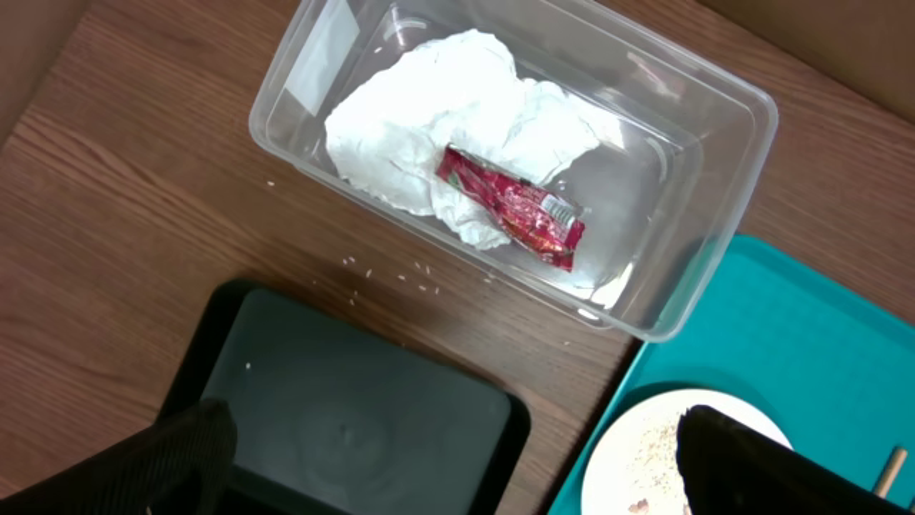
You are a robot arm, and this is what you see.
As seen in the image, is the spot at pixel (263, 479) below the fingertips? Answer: yes
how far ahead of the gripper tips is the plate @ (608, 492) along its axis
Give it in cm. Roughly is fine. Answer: 19
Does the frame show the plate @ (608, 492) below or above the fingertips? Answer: below
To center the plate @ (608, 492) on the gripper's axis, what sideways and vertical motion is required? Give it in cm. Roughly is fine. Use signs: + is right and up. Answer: 13, -28
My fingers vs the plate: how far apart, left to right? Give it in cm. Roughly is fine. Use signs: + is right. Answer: 13
